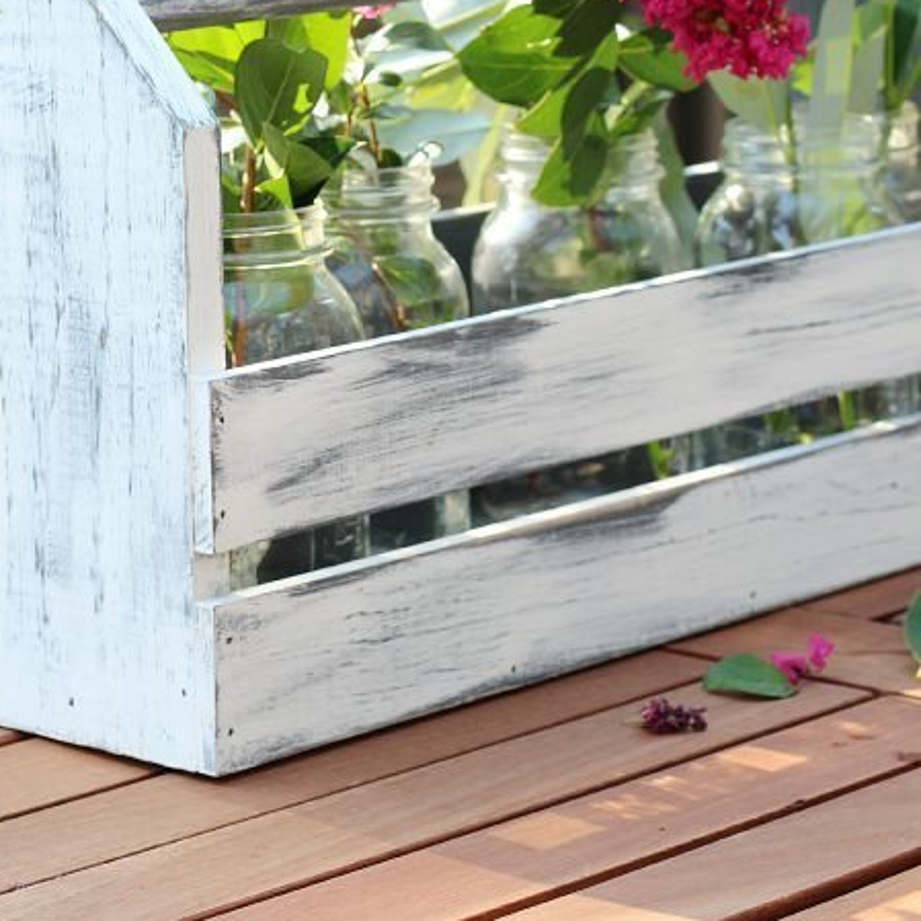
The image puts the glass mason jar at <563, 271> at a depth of 1.58 meters.
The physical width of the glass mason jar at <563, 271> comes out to 0.08 meters.
